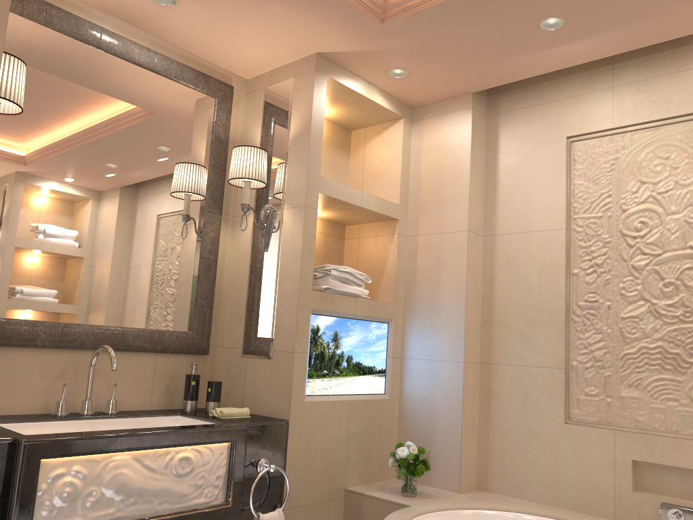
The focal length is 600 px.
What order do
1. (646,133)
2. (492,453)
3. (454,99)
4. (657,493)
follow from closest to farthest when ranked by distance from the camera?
(657,493)
(646,133)
(492,453)
(454,99)

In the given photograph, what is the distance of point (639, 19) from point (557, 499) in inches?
79.3

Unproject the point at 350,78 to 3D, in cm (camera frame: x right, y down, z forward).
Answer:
(2, -88, 292)

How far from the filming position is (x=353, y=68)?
9.47 feet

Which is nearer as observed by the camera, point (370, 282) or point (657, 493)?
point (657, 493)

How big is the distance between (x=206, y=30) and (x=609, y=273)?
2065mm

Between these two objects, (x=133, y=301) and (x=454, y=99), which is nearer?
(x=133, y=301)

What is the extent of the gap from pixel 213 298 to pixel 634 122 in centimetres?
206

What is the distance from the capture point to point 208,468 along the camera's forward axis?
217 centimetres

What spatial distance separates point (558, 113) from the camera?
2894 millimetres

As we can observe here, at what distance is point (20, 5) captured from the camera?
2229 millimetres

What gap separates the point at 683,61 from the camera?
8.37 feet

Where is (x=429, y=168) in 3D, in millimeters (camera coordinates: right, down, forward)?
(438, -485, 3171)

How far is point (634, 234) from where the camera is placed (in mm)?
2605

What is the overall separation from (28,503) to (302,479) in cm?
114

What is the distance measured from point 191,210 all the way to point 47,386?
3.13 ft

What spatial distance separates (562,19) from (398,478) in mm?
2026

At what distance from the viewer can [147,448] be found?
1.98 metres

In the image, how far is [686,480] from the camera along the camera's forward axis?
7.71 feet

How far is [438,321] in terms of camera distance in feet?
9.80

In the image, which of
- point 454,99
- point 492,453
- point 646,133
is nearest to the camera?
point 646,133

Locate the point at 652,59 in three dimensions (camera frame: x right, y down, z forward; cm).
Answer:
(135, -88, 264)
